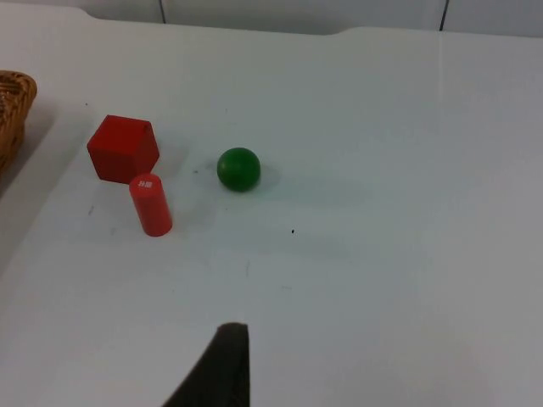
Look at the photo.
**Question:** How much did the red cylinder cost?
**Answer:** The photo doesn't show what the red cylinder cost, so I can't tell.

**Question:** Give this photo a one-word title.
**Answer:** Tabletop

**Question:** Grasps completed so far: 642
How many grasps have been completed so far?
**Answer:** 642 grasps

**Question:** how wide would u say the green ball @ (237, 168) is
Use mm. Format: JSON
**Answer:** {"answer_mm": 44}

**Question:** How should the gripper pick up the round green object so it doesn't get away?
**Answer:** Close gently around its middle so it doesn't roll.

